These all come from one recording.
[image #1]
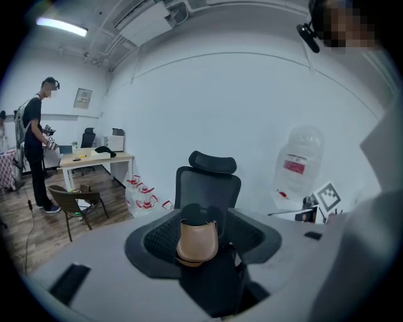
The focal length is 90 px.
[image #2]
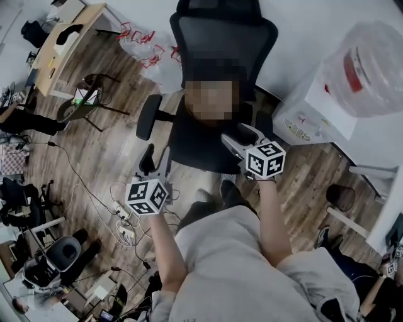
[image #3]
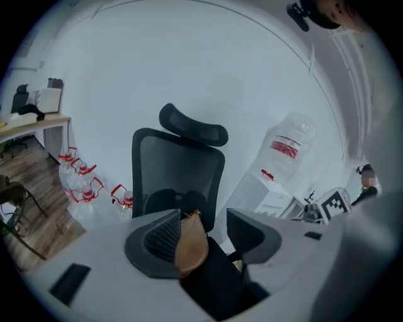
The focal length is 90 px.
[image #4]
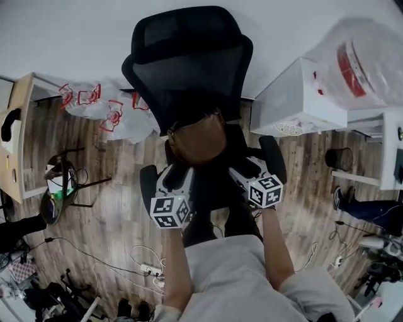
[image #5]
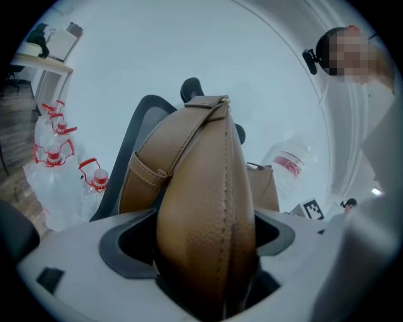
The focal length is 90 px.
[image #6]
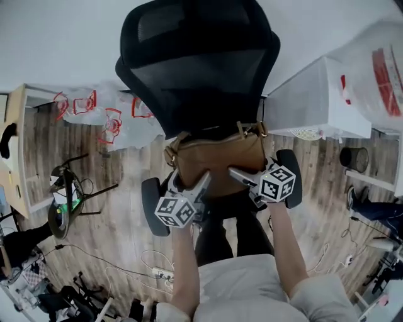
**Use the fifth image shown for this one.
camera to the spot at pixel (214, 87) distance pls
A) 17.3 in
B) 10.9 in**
A)

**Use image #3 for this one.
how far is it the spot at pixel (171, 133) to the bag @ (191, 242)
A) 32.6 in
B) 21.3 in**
B)

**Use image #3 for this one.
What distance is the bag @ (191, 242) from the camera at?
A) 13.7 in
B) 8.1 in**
A)

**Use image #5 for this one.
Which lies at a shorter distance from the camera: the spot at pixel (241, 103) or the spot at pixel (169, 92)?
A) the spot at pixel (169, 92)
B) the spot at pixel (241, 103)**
A)

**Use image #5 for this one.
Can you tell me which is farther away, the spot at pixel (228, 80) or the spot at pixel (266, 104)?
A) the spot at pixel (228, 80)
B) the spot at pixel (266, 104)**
B)

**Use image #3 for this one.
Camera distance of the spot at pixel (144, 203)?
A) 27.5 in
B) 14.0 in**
B)

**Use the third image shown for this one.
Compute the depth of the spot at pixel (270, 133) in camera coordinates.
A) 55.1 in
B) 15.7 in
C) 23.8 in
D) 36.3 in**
C)

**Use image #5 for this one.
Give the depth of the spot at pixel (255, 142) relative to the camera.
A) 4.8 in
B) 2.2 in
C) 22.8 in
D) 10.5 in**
C)

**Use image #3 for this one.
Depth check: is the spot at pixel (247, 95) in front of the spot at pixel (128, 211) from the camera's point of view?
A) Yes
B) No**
B)

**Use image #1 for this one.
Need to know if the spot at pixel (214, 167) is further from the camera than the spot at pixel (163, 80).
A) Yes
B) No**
B)

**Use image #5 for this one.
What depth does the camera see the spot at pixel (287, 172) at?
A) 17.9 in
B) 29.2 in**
A)

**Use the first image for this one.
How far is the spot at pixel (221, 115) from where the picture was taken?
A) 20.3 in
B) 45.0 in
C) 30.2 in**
C)

